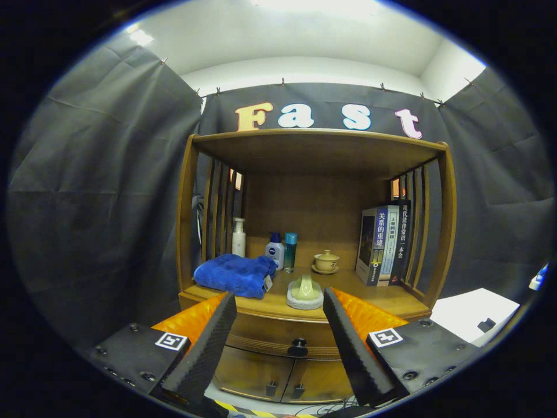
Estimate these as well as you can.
Depth of the saucer at (326, 271) from the viewer (m)? Its depth is about 0.549 m.
Quick check: how far is the countertop at (368, 293) from the saucer at (326, 271) (m)? Around 0.179 m, point to point.
Of the white pump bottle at (238, 237) and the countertop at (368, 293), which one is farther from the camera? The white pump bottle is the more distant one.
i need the depth for the scrubbing brush at (304, 292)
Measure in m. 0.334 m, roughly.
Pixel (127, 161): how much farther than pixel (209, 174) (m)? by 0.198 m
